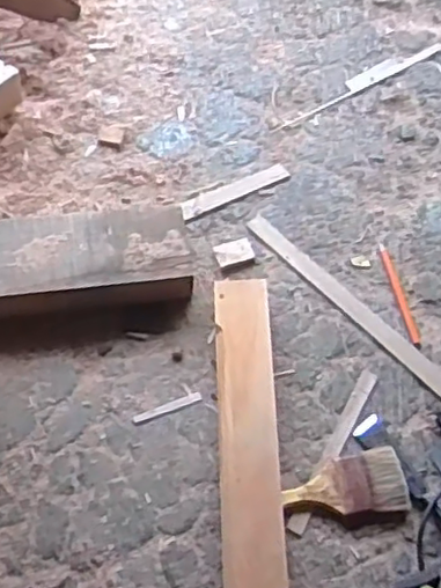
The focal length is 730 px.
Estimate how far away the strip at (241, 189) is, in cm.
111.3
